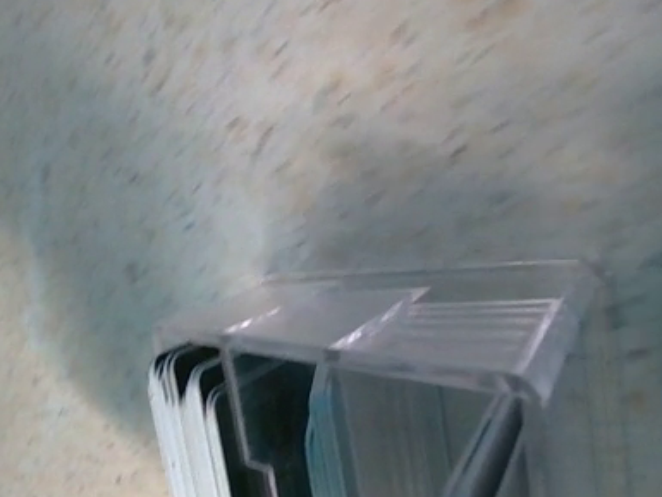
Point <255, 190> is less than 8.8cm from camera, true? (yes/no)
No.

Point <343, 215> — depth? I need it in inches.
The depth is 6.4in.

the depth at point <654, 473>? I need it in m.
0.117m, roughly.

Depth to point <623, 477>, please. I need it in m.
I'd estimate 0.121m.

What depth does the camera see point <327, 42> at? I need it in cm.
It's about 15.9cm away.

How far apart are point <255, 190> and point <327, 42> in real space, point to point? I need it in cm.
approx 4.5cm

